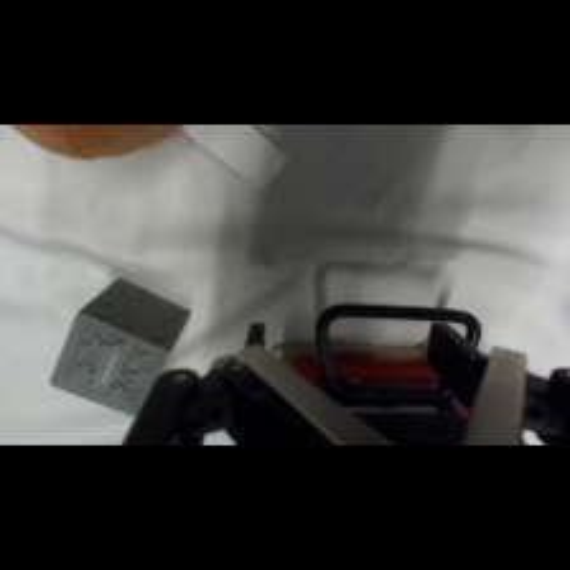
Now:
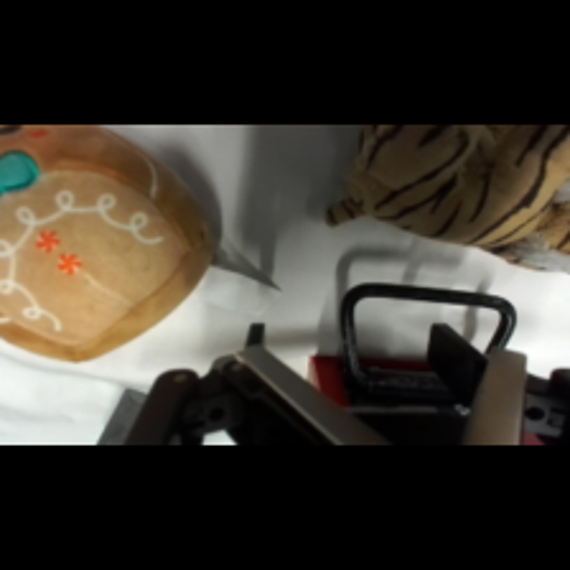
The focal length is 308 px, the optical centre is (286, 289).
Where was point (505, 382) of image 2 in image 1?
on the gripper
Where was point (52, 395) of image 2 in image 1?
[38, 282]
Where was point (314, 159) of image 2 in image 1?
out of view
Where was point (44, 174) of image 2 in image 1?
out of view
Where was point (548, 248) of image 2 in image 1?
out of view
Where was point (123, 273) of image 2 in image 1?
out of view
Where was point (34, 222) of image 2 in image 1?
out of view
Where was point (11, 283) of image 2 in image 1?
out of view
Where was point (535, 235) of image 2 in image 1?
out of view
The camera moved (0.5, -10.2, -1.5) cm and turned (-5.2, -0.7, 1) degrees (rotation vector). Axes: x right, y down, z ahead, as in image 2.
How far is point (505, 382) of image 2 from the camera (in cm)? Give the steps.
Same point in image 1: it moves with the camera, so can't triangulate
Depth ≈ 9.2 cm
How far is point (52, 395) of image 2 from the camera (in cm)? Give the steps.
Same point in image 1: (38, 282)
Lens distortion: small
Corrected for the turn = (38, 282) rotated by (5.2, 0.7, -1) degrees = (42, 258)
Shift in y = 258 − 395 = -137 px
Pixels from centre = 258 − 289 = -31 px
Depth = (focal length × move down − pixels from centre × move ahead) / shift = (308 × (-10.2) − (-31) × (-1.5)) / (-137) = (-3141.6 − 46.5) / (-137) = -3188.1 / (-137) = 23.3 cm
